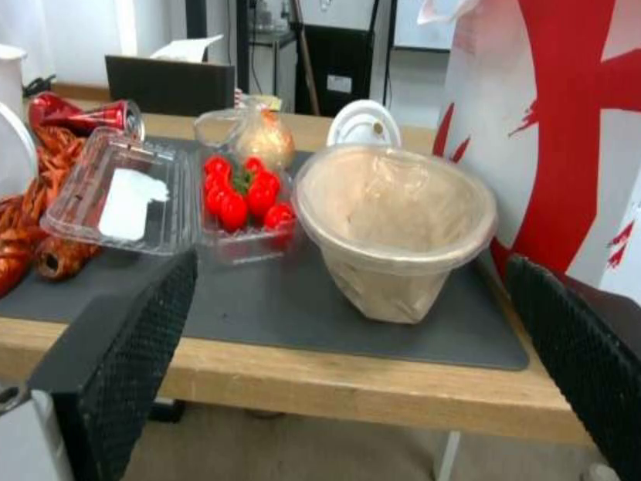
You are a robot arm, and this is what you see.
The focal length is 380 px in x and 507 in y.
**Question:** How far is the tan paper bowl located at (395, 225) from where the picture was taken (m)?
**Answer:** Approx. 0.337 m.

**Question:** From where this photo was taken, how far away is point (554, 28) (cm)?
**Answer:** Approx. 24.3 cm.

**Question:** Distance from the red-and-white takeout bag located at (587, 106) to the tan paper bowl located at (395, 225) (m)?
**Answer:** Approx. 0.156 m.

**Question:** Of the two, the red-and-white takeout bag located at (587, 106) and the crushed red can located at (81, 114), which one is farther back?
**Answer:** The crushed red can.

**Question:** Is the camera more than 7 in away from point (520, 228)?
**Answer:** Yes.

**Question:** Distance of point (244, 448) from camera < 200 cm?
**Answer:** Yes.

